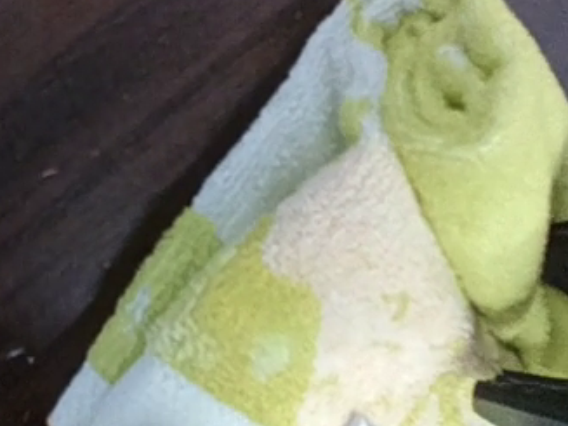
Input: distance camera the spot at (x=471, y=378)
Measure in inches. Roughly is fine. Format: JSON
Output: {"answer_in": 5}
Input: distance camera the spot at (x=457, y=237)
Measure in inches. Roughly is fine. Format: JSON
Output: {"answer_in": 4}
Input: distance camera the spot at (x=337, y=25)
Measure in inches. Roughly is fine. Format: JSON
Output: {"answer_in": 5}
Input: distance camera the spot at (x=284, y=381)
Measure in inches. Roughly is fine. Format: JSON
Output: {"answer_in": 4}
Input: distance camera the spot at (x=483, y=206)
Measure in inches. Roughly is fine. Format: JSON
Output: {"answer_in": 4}
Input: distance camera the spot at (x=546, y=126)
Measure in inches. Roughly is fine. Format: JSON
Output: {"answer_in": 4}
